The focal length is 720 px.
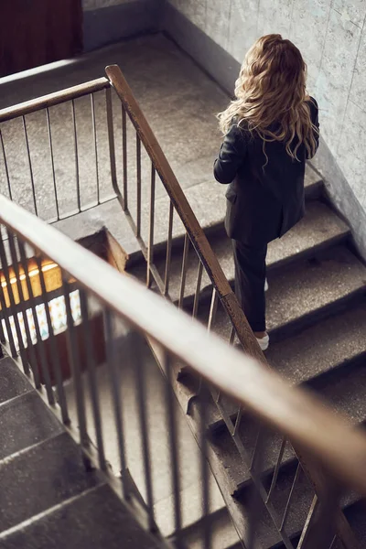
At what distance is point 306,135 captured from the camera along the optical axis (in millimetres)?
3277

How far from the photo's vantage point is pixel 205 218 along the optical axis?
4.70 meters

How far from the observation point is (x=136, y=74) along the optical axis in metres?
5.86

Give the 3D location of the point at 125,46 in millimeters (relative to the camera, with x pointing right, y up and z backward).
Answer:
(-490, 1957, -6137)

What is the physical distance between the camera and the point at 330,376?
468 cm

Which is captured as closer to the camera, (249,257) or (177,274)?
(249,257)

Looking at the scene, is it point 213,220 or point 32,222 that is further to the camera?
point 213,220

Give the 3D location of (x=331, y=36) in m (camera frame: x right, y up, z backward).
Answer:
(0.92, 1.48, -4.45)

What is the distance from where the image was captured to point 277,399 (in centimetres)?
104

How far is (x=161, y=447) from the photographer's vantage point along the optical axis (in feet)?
21.0

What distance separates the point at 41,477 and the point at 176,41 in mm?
4643

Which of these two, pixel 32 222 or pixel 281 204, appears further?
pixel 281 204

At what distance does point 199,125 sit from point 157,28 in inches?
53.1

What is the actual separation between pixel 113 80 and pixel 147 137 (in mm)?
330

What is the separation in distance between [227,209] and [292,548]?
177 centimetres

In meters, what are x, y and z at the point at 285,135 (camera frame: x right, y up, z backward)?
(0.46, 0.63, -3.23)

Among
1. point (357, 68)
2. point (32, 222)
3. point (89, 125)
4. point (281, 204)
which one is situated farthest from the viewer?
point (89, 125)

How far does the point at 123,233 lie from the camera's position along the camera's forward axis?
4547 mm

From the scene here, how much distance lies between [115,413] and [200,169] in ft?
10.9

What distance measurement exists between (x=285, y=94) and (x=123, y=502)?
1.82 metres

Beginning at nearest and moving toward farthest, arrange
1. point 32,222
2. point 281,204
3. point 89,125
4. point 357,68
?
point 32,222 < point 281,204 < point 357,68 < point 89,125

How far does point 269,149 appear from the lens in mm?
3256

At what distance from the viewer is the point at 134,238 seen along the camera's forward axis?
4.55 m
